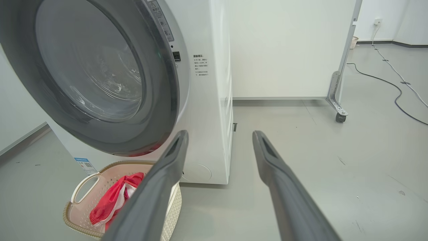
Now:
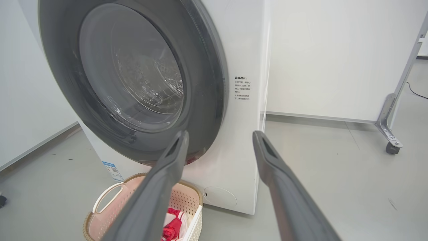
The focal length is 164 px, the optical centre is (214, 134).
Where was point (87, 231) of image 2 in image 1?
[68, 219]
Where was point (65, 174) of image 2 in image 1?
[33, 179]
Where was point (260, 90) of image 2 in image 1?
[216, 66]
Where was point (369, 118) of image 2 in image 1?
[321, 94]
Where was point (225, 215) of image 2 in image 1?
[202, 190]
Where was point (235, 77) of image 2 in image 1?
[193, 56]
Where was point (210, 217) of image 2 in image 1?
[187, 194]
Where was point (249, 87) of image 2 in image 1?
[206, 64]
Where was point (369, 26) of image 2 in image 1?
[312, 12]
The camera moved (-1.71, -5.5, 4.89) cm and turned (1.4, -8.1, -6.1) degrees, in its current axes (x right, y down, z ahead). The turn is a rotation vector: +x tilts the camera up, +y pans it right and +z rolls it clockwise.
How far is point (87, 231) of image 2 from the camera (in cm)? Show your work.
Same point in image 1: (68, 219)
Lens distortion: too large to triangulate
Estimated depth: about 40.5 cm
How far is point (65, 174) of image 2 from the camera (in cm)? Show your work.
Same point in image 1: (33, 179)
Lens distortion: too large to triangulate
Estimated depth: about 81.3 cm
